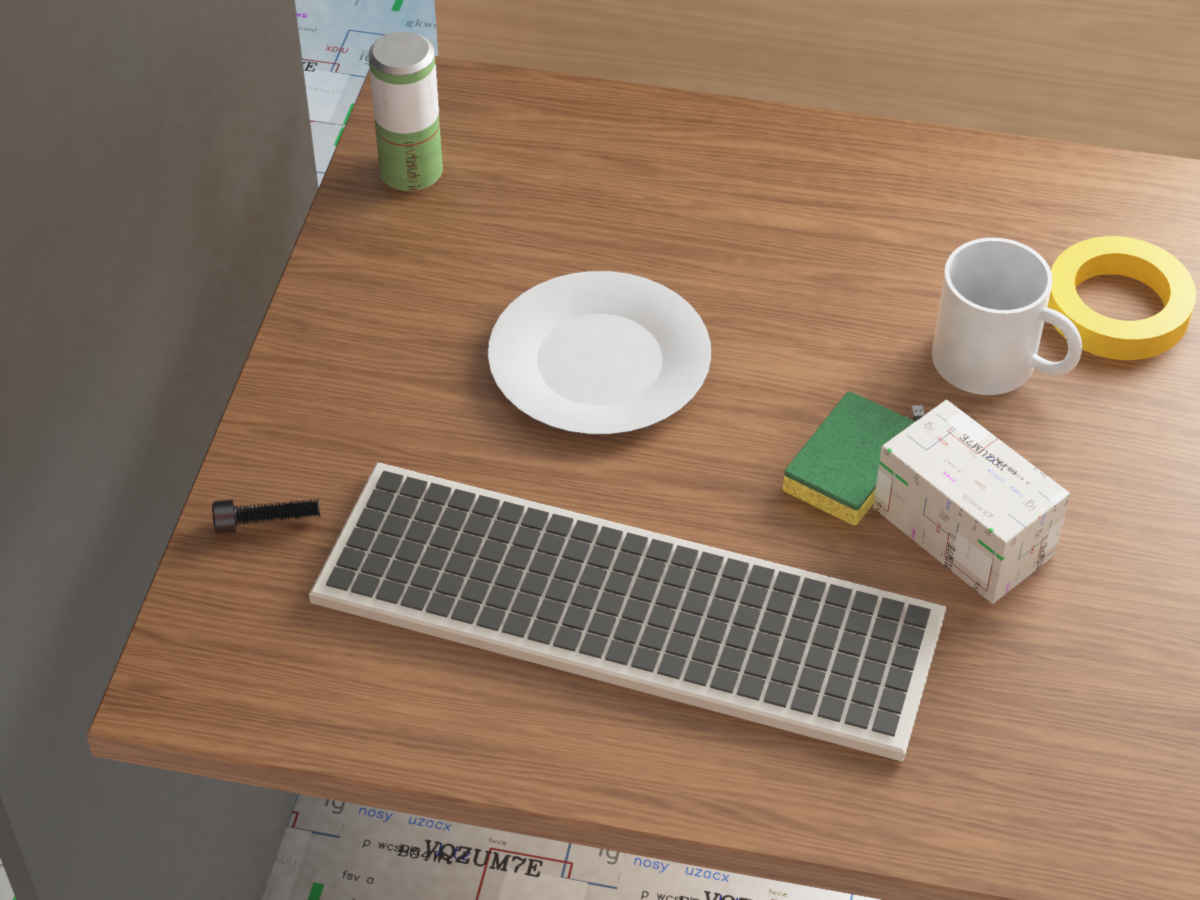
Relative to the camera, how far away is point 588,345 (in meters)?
1.79

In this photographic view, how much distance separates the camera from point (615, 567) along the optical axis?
1.63 metres

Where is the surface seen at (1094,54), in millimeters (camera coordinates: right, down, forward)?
(466, -373, 2150)

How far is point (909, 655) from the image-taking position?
1584mm

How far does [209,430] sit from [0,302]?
1.627 feet

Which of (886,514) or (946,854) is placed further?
(886,514)

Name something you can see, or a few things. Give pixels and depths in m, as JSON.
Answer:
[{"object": "sponge", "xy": [844, 458], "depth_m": 1.691}, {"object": "keyboard", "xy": [635, 609], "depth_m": 1.609}]

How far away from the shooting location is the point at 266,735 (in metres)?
1.56

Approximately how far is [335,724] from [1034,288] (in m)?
0.63

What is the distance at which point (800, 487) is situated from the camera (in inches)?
66.34

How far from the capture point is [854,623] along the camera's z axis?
1601 mm

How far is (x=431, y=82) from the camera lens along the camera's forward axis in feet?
6.04

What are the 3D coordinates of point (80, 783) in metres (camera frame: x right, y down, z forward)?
(-0.409, 0.263, 1.796)

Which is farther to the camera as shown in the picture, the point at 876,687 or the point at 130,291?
the point at 130,291

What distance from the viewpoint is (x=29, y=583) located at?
1624 mm

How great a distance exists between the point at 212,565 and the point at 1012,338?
61.9cm

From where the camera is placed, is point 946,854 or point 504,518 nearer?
point 946,854

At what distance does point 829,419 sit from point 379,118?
0.46 m
